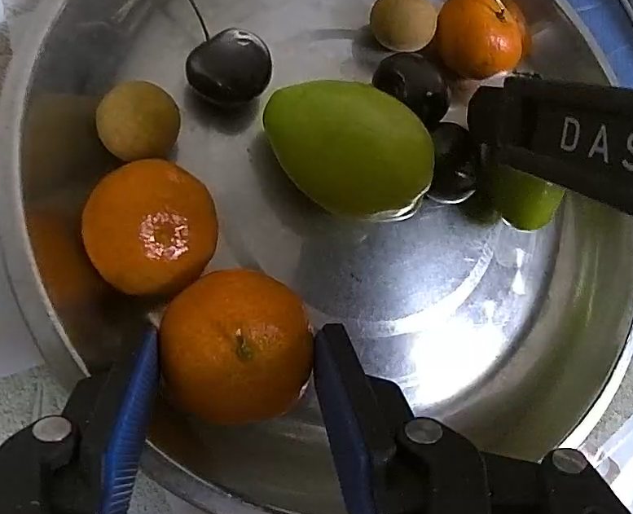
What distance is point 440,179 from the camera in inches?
6.36

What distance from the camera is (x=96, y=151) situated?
5.48 inches

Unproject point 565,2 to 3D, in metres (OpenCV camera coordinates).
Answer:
(0.116, -0.106, 0.182)

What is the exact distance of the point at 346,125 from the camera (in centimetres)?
13.6

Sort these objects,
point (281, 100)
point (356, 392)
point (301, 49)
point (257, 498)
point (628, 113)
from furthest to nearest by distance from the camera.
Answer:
point (301, 49)
point (281, 100)
point (257, 498)
point (356, 392)
point (628, 113)

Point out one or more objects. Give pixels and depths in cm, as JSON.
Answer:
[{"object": "steel bowl", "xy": [589, 348], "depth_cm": 17.0}, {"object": "green mango", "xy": [349, 148], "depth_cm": 13.6}, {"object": "apple", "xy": [528, 197], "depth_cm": 16.3}, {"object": "orange", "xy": [235, 348], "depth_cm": 11.1}]

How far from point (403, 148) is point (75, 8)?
10.6cm

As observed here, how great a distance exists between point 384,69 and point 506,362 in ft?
0.380

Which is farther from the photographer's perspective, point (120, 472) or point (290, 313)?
point (290, 313)

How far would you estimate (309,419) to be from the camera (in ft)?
0.492

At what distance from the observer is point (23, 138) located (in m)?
0.111

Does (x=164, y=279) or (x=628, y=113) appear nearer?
(x=628, y=113)

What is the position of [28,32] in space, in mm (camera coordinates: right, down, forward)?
(-81, -64, 114)

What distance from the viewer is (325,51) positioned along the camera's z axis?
0.580 feet

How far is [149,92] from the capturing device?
0.136m

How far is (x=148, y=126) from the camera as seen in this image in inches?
5.31

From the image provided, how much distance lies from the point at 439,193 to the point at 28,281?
12.8cm

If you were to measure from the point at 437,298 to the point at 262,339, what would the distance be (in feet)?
0.270
